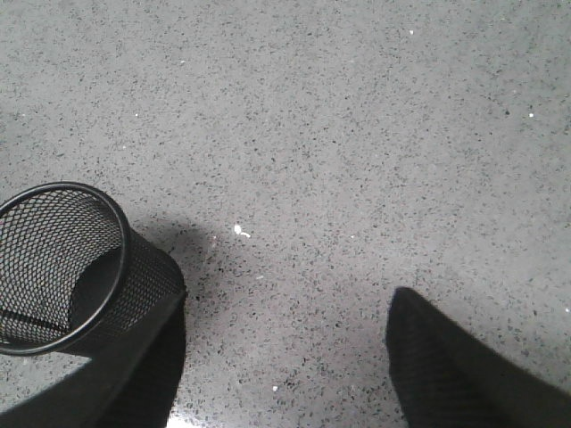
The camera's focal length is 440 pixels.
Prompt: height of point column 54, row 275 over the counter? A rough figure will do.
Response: ~3 centimeters.

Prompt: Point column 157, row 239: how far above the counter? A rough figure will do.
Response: ~0 centimeters.

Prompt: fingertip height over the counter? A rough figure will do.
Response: ~17 centimeters.

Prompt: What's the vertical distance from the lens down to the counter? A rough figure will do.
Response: ~29 centimeters.

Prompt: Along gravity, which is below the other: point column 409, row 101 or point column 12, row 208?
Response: Point column 409, row 101.

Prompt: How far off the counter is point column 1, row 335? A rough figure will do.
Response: ~9 centimeters.

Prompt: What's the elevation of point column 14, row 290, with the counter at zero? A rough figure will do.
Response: ~6 centimeters.

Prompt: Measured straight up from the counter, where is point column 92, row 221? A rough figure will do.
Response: ~5 centimeters.

